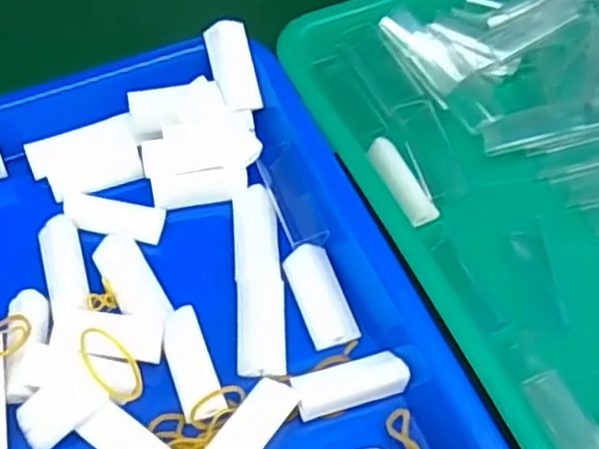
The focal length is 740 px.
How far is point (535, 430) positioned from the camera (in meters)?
0.29

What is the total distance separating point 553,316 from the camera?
0.33 metres

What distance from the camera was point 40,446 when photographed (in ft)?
0.93

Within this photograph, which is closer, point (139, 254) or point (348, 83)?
point (139, 254)

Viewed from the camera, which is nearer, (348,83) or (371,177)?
(371,177)

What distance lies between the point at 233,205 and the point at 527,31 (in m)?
0.19

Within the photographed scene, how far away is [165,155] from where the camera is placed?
0.35 meters

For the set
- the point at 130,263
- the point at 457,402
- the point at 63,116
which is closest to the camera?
the point at 457,402

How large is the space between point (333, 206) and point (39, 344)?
0.14 m

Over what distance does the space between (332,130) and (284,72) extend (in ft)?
0.14

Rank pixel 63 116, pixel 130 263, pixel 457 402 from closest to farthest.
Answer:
pixel 457 402 < pixel 130 263 < pixel 63 116

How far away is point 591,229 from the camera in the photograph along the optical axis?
0.37m

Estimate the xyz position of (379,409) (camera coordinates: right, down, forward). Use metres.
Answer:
(0.033, 0.078, 0.314)

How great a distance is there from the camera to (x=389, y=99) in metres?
0.39

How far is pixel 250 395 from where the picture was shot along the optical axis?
30.2 cm

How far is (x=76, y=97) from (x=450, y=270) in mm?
204

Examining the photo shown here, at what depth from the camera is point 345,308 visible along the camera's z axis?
33.1 cm

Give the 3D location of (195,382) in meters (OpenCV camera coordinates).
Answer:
(-0.044, 0.067, 0.307)

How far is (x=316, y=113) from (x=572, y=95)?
133 mm

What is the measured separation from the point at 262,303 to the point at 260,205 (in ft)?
0.16

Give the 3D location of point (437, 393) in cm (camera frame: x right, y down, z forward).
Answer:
(5.5, 6.8, 30.2)

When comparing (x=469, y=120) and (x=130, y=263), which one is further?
(x=469, y=120)

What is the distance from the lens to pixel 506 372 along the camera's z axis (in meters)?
0.30
